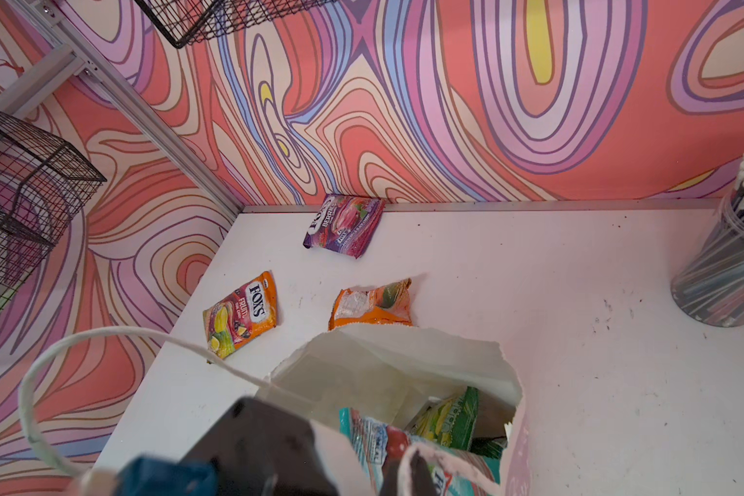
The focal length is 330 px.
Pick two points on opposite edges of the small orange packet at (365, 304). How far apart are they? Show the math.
Real span ~ 12.8 cm
Edge pixels: (333, 306), (409, 302)
Span in pixels = sqrt((409 - 333)**2 + (306 - 302)**2) = 76 px
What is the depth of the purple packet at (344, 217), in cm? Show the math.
Real span ~ 12.0 cm
Edge pixels: (337, 252), (349, 195)
Span in pixels = sqrt((349 - 337)**2 + (252 - 195)**2) = 58 px
Depth = focal length * real span / span in pixels = 330 * 12.0 / 58 = 68.3 cm
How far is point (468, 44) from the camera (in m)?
0.416
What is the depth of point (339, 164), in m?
0.652
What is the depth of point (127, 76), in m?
0.621
